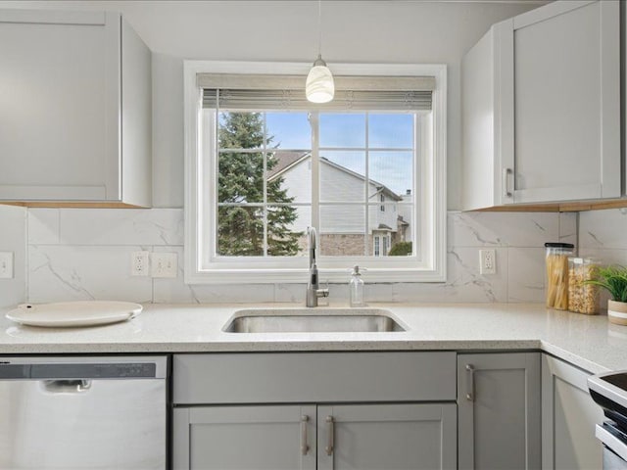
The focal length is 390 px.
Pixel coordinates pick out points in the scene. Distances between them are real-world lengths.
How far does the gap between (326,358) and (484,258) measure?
1.11 m

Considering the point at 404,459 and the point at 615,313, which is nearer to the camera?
the point at 404,459

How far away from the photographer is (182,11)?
6.31ft

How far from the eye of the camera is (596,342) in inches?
49.7

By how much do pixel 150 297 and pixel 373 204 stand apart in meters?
1.24

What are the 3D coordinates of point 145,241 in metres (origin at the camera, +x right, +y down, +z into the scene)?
(-0.83, 0.03, 1.92)

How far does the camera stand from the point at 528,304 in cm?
195

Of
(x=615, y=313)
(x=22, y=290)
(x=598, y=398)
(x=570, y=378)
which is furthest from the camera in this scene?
(x=22, y=290)

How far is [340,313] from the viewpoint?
1.79 m

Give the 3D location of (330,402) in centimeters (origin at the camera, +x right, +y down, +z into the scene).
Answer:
(6, 56, 129)

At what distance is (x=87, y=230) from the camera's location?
1.89 metres

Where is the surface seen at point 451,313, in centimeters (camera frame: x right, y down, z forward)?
(61, 35, 171)

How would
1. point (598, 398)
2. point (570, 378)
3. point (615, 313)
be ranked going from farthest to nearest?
1. point (615, 313)
2. point (570, 378)
3. point (598, 398)

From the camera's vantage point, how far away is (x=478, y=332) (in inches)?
54.5

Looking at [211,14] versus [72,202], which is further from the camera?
[211,14]

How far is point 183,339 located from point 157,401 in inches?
8.1

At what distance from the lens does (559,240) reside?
197 centimetres

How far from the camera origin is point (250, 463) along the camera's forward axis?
1.26 meters

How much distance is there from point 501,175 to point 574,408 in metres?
0.89

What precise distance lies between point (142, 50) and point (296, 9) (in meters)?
0.78

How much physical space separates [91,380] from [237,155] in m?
1.25

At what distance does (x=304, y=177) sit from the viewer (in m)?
2.07

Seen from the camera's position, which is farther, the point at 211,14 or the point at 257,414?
the point at 211,14
